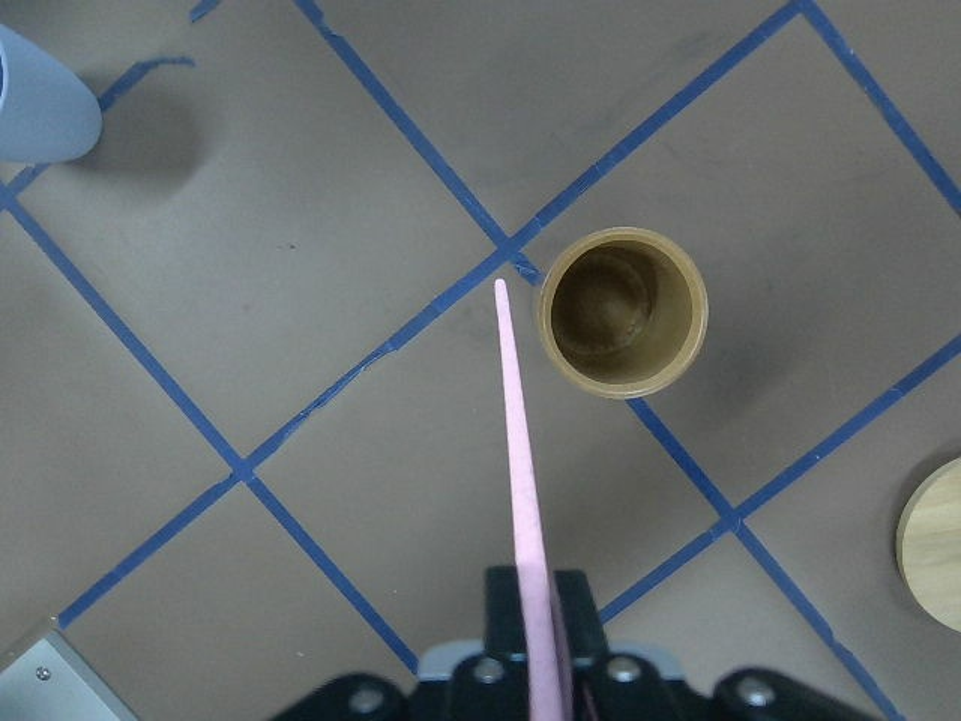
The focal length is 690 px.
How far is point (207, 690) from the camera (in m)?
0.509
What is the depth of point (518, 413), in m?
0.246
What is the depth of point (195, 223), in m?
0.469
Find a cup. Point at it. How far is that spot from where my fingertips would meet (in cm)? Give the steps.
Where the fingertips would meet: pixel (536, 616), depth: about 16.0 cm
Cup: pixel (622, 301), depth: about 45.9 cm
Forward = object depth - fingertip depth = 45.9 - 16.0 = 29.9 cm
Right of the fingertips: about 7.7 cm
Down from the fingertips: about -9.6 cm
Distance = sqrt(forward^2 + right^2 + down^2) = sqrt(29.9^2 + 7.7^2 + (-9.6)^2) = 32.3 cm
